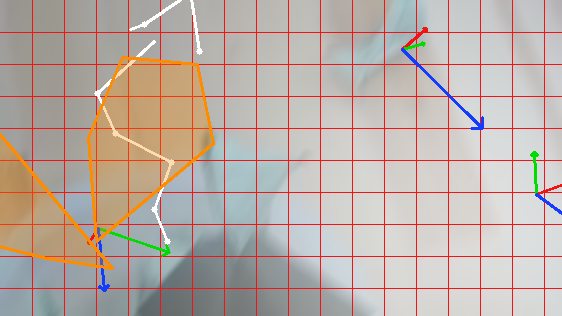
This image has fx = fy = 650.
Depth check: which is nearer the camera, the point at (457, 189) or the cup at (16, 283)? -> The cup at (16, 283) is nearer the lens.
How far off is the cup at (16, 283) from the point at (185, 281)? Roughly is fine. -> My estimate is 9 centimeters.
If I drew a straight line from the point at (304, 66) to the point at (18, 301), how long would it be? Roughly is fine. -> It's about 16 centimeters.
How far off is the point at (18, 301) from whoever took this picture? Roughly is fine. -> About 16 centimeters from the camera.
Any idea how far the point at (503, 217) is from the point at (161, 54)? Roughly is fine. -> Straight line: 15 centimeters.
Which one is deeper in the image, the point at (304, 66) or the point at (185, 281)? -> The more distant is the point at (304, 66).
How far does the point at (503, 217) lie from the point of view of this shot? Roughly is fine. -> Estimated at 27 centimeters.
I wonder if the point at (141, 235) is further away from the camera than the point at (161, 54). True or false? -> False
